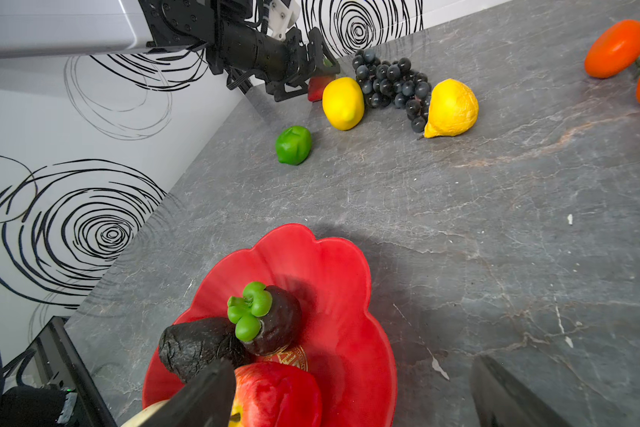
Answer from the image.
> Were the wrist camera rolled upside down about its lens axis, would the yellow lemon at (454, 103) show up to the left or right of the red apple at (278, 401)?
left
> If the yellow lemon is handed over to where the red apple sits, which way does it travel in the image, right or left?
left
